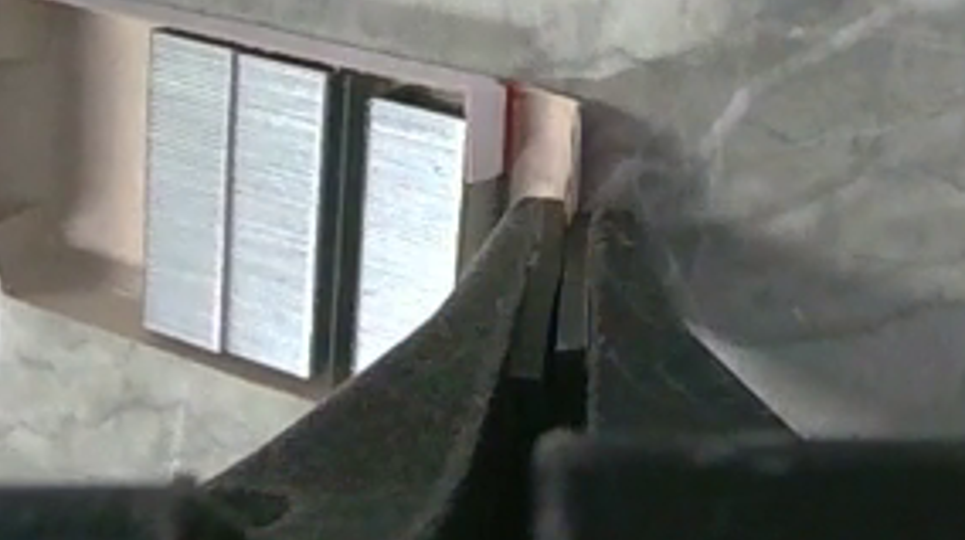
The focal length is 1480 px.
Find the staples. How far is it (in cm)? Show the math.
Position in the image: (270, 164)
Edge pixels: (268, 363), (284, 61)
Span in pixels = √((284 − 268)² + (363 − 61)²) = 302 px
Physical span ≈ 3.4 cm
Distance = focal length × physical span ÷ span in pixels = 1480 × 3.4 ÷ 302 = 16.7 cm
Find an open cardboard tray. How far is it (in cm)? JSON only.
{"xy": [42, 164], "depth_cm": 18.8}
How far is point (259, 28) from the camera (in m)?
0.17
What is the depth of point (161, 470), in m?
0.19
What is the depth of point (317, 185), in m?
0.16
